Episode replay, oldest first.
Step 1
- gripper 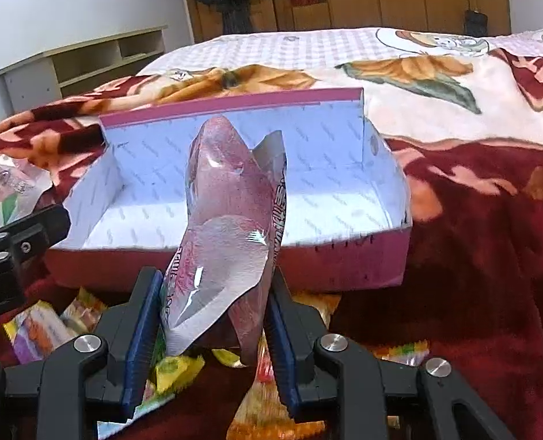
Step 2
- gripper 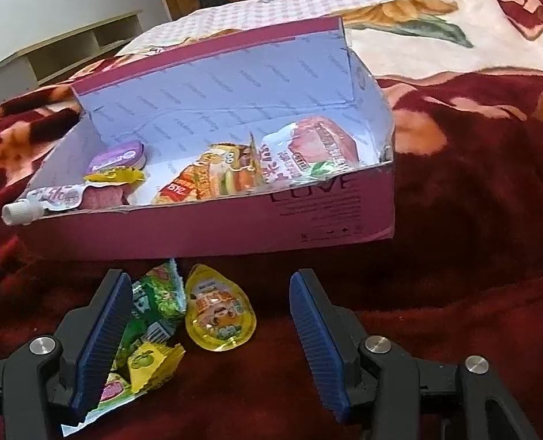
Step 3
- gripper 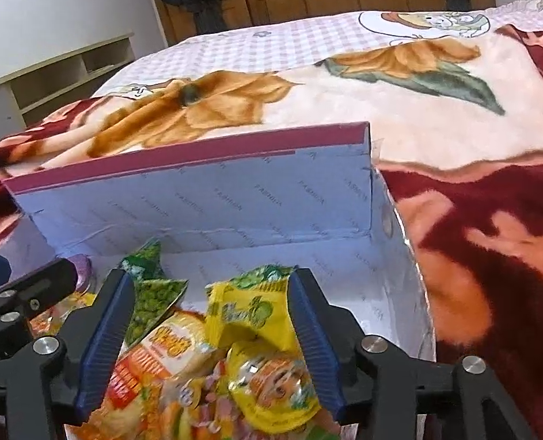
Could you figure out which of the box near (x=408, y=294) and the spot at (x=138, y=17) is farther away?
The spot at (x=138, y=17)
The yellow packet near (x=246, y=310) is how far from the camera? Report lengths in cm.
14.2 centimeters
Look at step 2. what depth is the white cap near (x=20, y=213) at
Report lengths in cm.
19.0 centimeters
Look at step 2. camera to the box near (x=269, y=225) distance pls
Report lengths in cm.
18.8 centimeters
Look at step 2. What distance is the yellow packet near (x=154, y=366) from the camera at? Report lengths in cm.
15.5 centimeters
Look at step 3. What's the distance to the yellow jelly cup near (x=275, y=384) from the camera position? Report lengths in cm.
12.2 centimeters
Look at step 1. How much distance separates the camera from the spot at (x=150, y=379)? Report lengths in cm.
19.0 centimeters
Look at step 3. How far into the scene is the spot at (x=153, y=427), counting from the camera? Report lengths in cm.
12.5 centimeters
